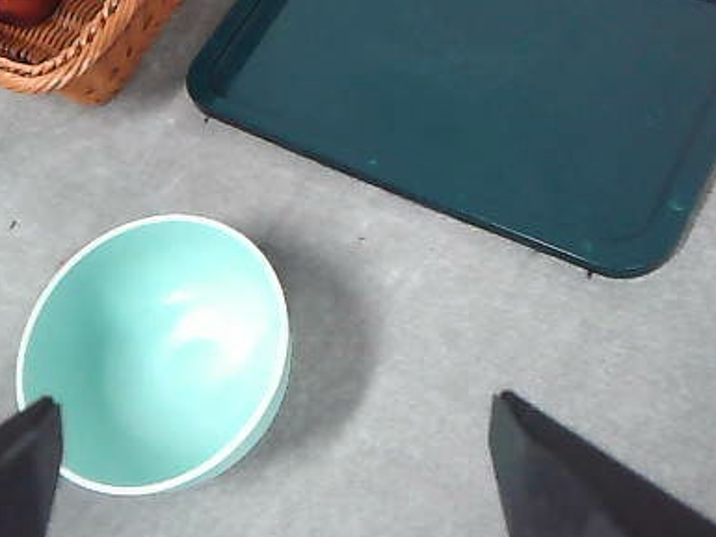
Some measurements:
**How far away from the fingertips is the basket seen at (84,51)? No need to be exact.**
About 34 centimeters

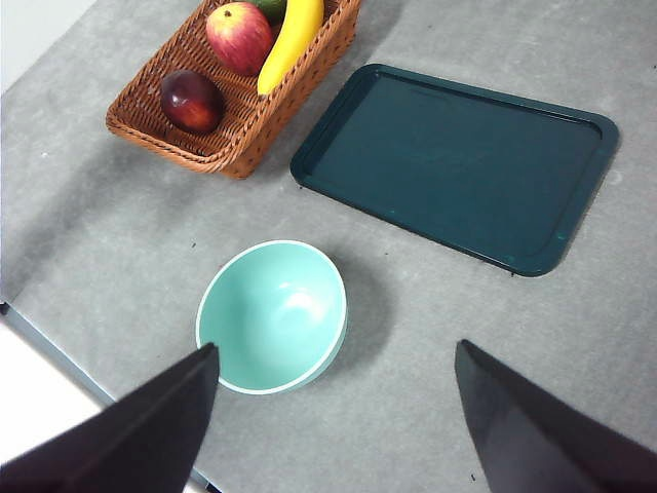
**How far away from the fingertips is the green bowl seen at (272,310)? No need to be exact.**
About 29 centimeters

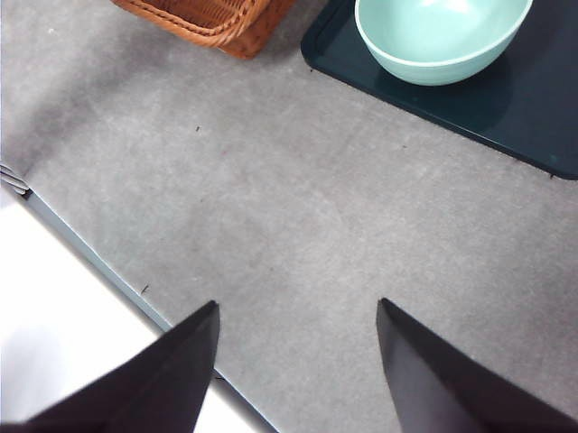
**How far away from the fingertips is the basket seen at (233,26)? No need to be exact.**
About 29 centimeters

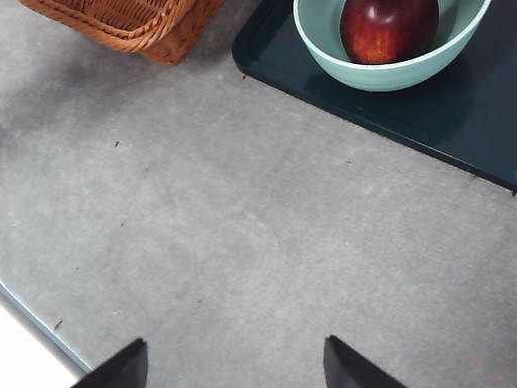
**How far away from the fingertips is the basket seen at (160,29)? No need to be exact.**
About 29 centimeters

